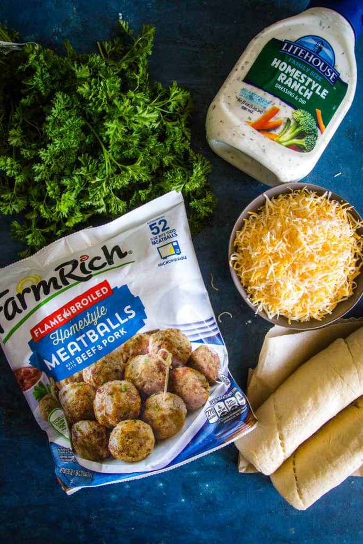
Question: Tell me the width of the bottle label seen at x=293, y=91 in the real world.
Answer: 9.1 cm wide.

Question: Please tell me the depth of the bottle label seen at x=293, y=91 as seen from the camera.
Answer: Depth: 54.3 cm.

